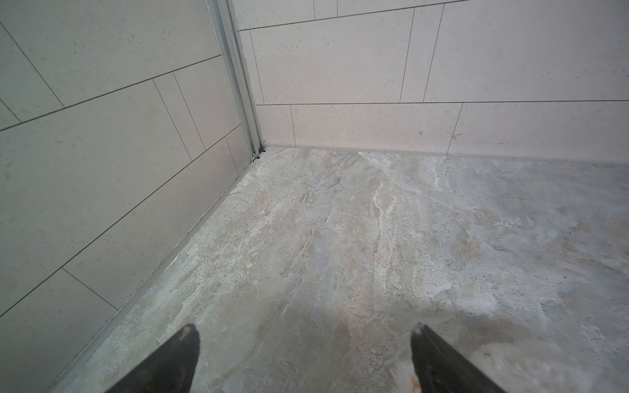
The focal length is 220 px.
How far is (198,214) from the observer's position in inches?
15.89

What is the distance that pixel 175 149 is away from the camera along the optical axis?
346mm

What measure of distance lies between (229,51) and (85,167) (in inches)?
11.77

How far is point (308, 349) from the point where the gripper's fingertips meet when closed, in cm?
11.7

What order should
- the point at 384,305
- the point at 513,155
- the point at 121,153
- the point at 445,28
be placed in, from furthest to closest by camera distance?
the point at 513,155 → the point at 445,28 → the point at 121,153 → the point at 384,305

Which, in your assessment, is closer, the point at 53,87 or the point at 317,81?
the point at 53,87

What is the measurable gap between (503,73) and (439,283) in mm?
321

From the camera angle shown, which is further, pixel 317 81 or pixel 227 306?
pixel 317 81

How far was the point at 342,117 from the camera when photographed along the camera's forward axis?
0.44 meters

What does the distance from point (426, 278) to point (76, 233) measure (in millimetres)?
383

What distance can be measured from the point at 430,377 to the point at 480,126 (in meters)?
0.43

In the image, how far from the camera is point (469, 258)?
23.6 cm

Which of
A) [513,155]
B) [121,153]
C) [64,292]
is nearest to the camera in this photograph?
[64,292]

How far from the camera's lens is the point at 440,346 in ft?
0.24

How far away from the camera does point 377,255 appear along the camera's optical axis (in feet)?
0.83

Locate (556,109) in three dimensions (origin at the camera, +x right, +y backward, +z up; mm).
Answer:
(380, -330, 140)

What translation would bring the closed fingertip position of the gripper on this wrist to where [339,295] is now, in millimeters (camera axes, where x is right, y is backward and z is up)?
(37, -130, -31)

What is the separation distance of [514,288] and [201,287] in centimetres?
32.0

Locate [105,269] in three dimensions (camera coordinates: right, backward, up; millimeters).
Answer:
(-247, -275, -70)

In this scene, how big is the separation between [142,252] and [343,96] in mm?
412

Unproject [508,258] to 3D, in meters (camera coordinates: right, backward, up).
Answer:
(0.217, -0.231, -0.048)

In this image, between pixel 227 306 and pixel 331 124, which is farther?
pixel 331 124

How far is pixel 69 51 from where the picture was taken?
0.23 metres

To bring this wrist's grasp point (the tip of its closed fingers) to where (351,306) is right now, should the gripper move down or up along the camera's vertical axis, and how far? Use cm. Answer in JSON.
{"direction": "down", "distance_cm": 3.8}

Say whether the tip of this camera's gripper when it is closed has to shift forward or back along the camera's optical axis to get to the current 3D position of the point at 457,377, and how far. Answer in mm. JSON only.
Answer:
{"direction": "back", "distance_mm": 30}

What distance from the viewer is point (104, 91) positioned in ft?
0.84

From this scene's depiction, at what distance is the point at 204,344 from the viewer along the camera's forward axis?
20.5 centimetres
